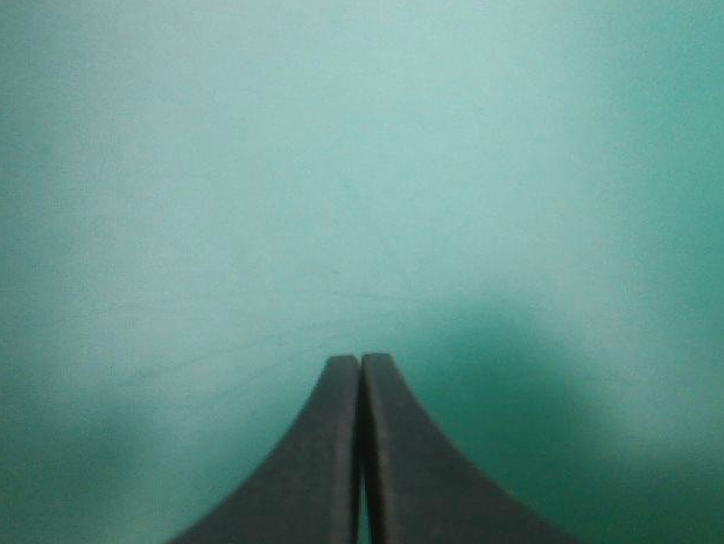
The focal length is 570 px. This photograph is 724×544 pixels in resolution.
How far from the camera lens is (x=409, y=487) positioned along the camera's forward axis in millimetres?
73

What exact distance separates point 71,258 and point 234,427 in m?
0.100

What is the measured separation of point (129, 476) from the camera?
23.6 centimetres

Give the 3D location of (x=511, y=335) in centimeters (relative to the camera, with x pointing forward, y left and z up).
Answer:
(34.1, -8.7, -3.7)

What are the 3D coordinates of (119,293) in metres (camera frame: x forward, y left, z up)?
(0.246, 0.103, -0.009)

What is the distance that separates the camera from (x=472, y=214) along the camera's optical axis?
34.2 cm

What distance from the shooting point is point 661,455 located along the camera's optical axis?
38.1cm

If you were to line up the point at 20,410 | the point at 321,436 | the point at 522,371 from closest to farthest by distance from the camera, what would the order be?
1. the point at 321,436
2. the point at 20,410
3. the point at 522,371

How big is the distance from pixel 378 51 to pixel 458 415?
0.686 ft

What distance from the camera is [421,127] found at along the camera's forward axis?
33.5cm

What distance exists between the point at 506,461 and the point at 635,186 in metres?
0.217

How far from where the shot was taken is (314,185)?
29.7cm

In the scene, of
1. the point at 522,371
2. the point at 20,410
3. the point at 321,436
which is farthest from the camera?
the point at 522,371

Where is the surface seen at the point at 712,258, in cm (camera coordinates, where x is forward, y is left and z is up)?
(43.3, -25.8, 1.0)

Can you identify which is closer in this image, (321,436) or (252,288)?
(321,436)

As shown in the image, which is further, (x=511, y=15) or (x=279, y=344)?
(x=511, y=15)

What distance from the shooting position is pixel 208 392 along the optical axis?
25.6 centimetres

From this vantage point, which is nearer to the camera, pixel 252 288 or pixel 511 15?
pixel 252 288

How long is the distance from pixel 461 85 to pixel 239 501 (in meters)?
0.326

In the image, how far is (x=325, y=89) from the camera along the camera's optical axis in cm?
31.0

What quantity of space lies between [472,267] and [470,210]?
34 millimetres

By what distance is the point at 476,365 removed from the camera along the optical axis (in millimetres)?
327

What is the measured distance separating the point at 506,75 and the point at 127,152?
0.241 meters
